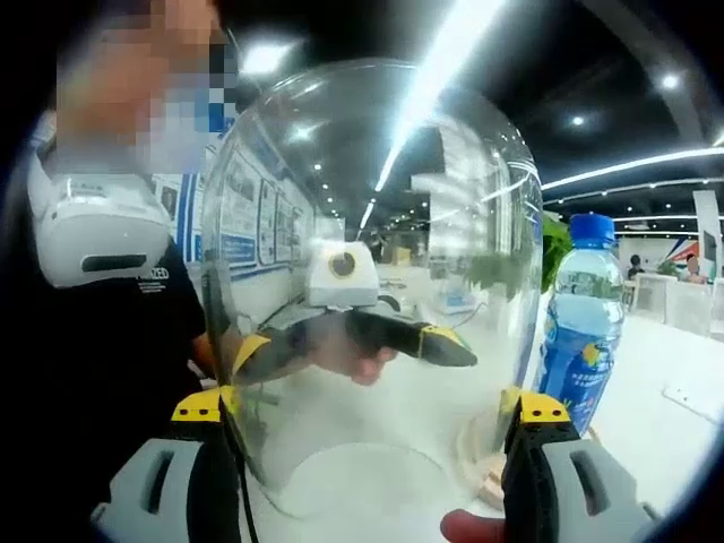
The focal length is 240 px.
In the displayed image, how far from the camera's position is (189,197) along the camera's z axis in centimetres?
137.4

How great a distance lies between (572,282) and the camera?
0.122 m

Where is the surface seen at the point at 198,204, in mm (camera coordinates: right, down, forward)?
(-1407, -606, 1512)

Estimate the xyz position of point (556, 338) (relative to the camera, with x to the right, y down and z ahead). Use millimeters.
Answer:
(131, 43, 129)

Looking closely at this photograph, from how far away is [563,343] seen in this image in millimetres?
121

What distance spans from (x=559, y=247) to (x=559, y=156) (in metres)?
3.689

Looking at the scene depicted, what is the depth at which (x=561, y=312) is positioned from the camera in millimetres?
127

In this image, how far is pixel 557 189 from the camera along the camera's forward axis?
10.889ft

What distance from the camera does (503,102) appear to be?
6.221 feet

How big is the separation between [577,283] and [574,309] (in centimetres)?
1.8

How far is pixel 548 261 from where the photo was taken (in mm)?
416

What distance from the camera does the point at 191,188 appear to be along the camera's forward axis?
4.551 ft

